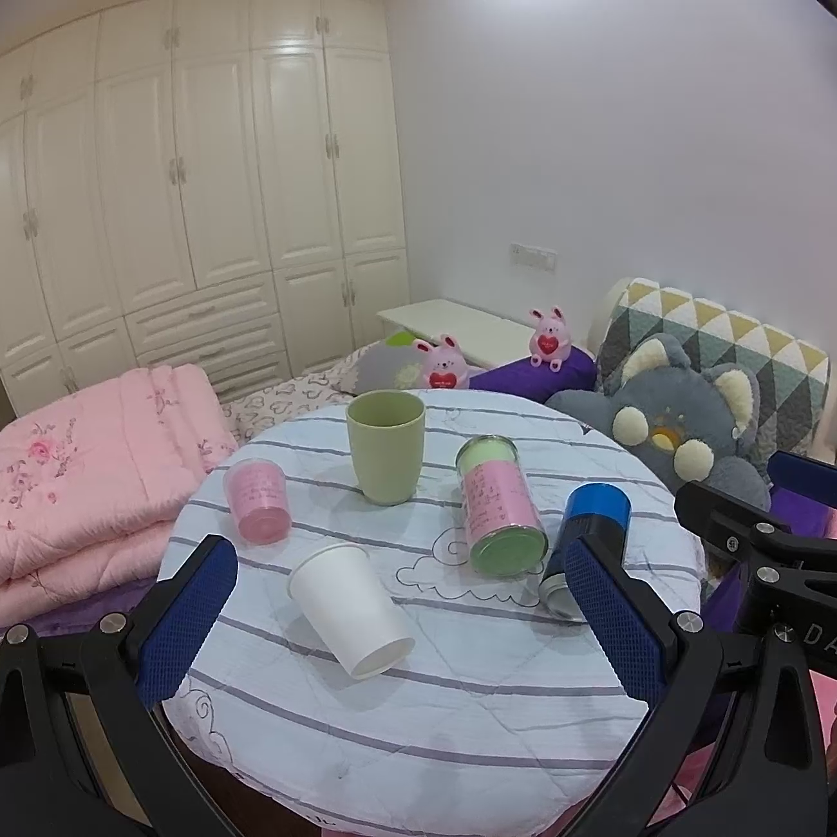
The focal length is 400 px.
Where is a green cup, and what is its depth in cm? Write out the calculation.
Location: (387, 483)
Edges: (386, 391), (386, 505)
Span in pixels = 505 − 391 = 114 px
Real span ≈ 12.0 cm
Depth = focal length × real span / span in pixels = 400 × 12.0 / 114 = 42.1 cm
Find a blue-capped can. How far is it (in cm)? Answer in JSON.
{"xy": [598, 510], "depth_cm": 29.7}
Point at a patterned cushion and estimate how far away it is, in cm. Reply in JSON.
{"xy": [695, 324], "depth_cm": 79.1}
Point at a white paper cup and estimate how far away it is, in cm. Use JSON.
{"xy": [337, 588], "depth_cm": 25.9}
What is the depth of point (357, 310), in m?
2.19
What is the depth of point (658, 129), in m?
0.74
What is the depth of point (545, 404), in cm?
95.0
